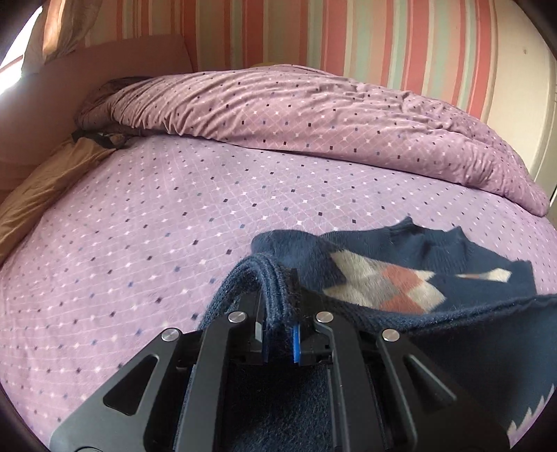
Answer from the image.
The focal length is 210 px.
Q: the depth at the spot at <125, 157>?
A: Approximately 50.5 centimeters
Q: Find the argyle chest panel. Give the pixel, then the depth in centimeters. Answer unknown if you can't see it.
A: <393, 285>, 19.8 centimeters
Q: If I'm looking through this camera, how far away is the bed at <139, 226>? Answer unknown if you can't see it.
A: Approximately 30.7 centimeters
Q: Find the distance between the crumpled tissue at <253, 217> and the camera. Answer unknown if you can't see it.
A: unknown
